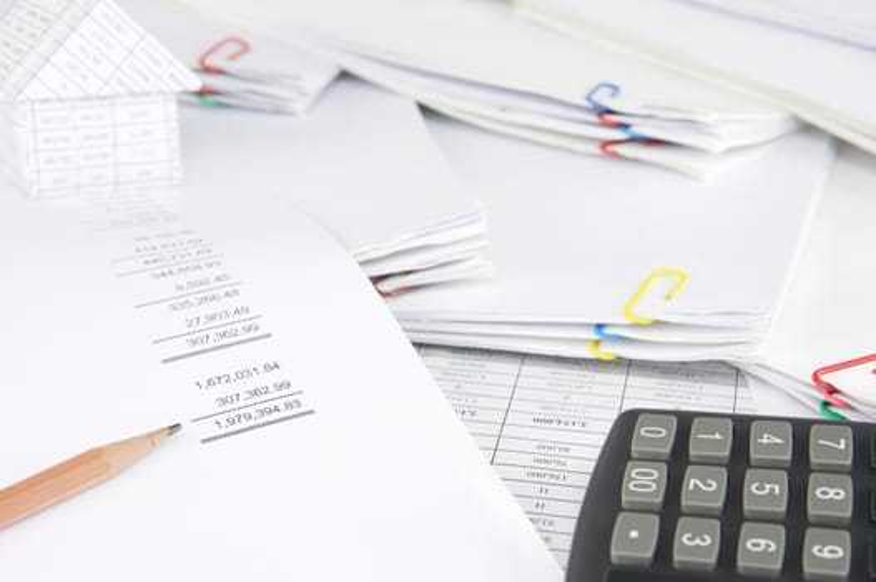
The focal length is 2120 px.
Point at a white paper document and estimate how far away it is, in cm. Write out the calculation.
Position in the image: (620, 246)
Edge pixels: (391, 300), (807, 230)
Apparent size = sqrt((807 - 391)^2 + (300 - 230)^2) = 422 px
Actual size ≈ 11.3 cm
Distance from the camera = focal length * actual size / apparent size = 2120 * 11.3 / 422 = 56.8 cm
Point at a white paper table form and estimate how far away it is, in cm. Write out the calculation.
Position in the image: (565, 416)
Edge pixels: (469, 426), (752, 396)
Apparent size = sqrt((752 - 469)^2 + (426 - 396)^2) = 285 px
Actual size ≈ 6.9 cm
Distance from the camera = focal length * actual size / apparent size = 2120 * 6.9 / 285 = 51.3 cm
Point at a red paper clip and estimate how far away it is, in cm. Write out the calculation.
Position in the image: (615, 153)
Edge pixels: (599, 148), (665, 142)
Apparent size = sqrt((665 - 599)^2 + (148 - 142)^2) = 66 px
Actual size ≈ 1.9 cm
Distance from the camera = focal length * actual size / apparent size = 2120 * 1.9 / 66 = 61.0 cm
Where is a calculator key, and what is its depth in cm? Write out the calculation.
Position in the image: (697, 544)
Edge pixels: (687, 569), (705, 519)
Apparent size = sqrt((705 - 687)^2 + (569 - 519)^2) = 53 px
Actual size ≈ 1.1 cm
Distance from the camera = focal length * actual size / apparent size = 2120 * 1.1 / 53 = 44.0 cm
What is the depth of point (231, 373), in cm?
49.2
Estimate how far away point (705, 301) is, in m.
0.528
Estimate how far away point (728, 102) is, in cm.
61.2
